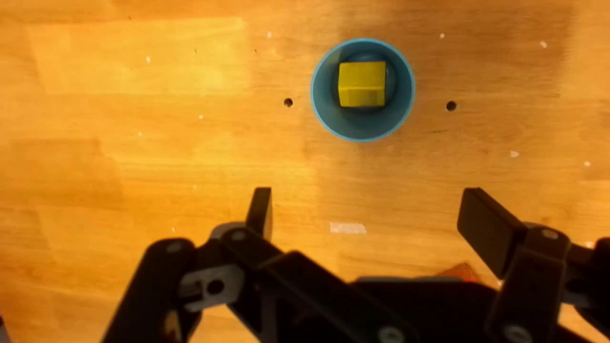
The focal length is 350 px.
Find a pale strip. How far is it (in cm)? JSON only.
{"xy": [348, 228], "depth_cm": 41.5}
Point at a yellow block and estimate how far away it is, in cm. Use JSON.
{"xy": [362, 75], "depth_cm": 32.1}
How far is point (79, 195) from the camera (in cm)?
49.5
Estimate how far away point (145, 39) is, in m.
0.396
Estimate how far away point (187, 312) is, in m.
0.108
